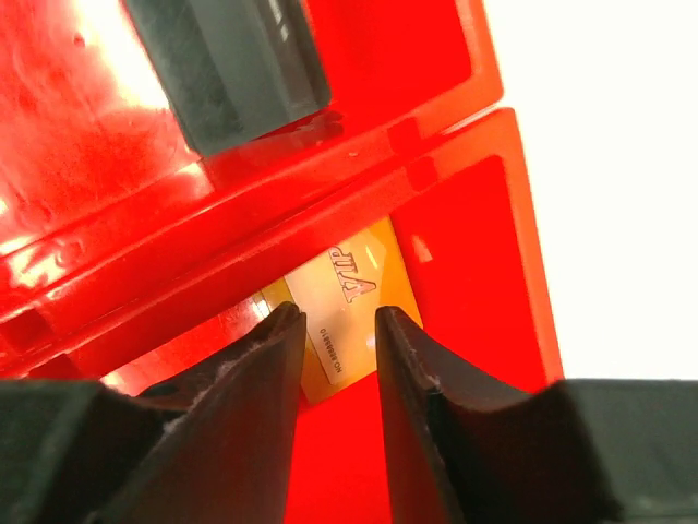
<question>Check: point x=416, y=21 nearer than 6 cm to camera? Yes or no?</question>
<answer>no</answer>
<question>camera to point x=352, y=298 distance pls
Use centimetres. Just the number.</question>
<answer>19.0</answer>
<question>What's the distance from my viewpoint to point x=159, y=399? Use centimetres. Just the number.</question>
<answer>6.5</answer>
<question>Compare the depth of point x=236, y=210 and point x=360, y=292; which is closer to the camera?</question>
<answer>point x=236, y=210</answer>
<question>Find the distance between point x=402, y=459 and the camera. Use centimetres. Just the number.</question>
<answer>9.5</answer>
